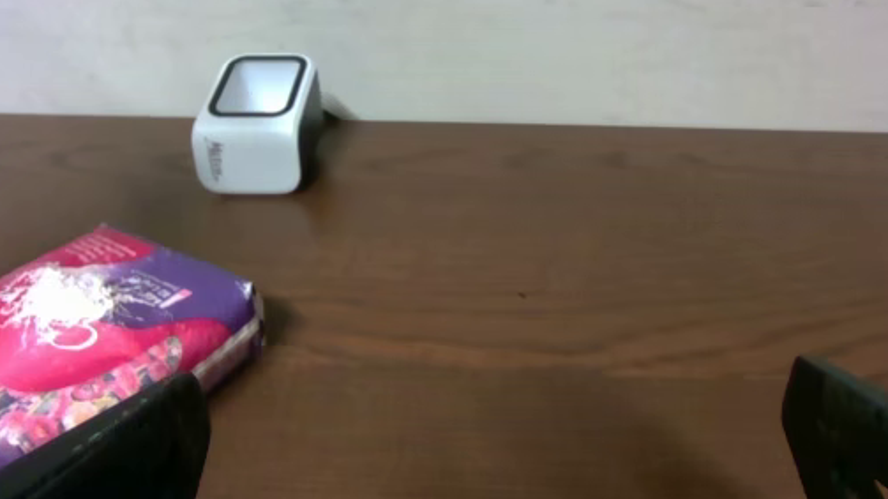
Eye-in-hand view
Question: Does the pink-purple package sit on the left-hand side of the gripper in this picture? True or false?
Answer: true

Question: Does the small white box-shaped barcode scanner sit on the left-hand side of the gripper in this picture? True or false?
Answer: true

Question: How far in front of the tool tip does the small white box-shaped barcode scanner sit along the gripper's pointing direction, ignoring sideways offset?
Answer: About 36.9 cm along the axis.

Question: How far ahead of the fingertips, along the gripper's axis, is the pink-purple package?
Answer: Still 14.9 cm.

